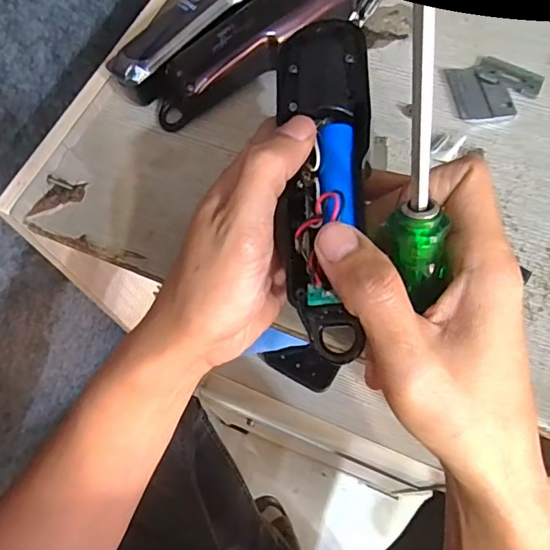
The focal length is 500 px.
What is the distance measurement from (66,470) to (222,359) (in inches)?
4.12

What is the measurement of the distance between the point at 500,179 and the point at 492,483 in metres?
0.189

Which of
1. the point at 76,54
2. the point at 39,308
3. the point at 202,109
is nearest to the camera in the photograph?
the point at 202,109

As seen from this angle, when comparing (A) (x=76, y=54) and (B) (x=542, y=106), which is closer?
(B) (x=542, y=106)

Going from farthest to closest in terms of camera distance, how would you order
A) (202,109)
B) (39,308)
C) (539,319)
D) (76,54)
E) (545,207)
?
1. (39,308)
2. (76,54)
3. (202,109)
4. (545,207)
5. (539,319)

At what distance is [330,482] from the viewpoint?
107.8cm

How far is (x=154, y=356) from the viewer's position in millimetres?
240

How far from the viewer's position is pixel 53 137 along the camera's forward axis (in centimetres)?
33.8

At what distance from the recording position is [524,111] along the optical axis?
330 millimetres

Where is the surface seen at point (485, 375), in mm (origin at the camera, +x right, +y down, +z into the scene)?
(82, 39, 193)

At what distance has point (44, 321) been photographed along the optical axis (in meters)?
0.560

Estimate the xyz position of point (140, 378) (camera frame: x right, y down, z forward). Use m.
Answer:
(-0.066, 0.051, 0.245)

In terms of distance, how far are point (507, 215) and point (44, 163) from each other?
29.9cm

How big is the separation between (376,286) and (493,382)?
62 millimetres

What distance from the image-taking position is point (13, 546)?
0.289 metres

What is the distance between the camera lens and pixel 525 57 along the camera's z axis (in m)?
0.350

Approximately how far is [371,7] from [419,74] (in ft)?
0.795

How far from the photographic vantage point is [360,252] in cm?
19.4

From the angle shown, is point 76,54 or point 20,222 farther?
point 76,54

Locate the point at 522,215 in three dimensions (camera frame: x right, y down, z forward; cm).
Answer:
(15.0, -3.6, 30.1)

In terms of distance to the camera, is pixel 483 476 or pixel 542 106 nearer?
pixel 483 476

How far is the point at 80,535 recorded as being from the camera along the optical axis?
0.952 feet

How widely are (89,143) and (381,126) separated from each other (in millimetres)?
204
